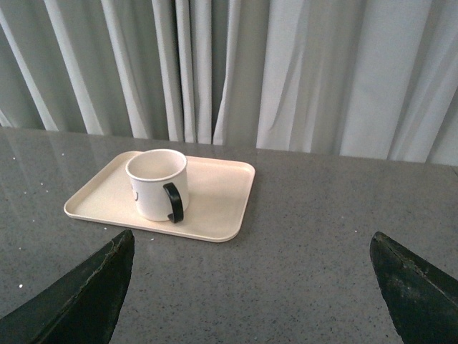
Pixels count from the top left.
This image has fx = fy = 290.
Input: What's the horizontal direction, as seen in this image, that the handle near 177,215 should be moved to line up with the gripper?
Options: left | right
Output: right
Input: If the gripper moves to the left, does it get farther from the mug near 156,171?
Options: No | Yes
Output: No
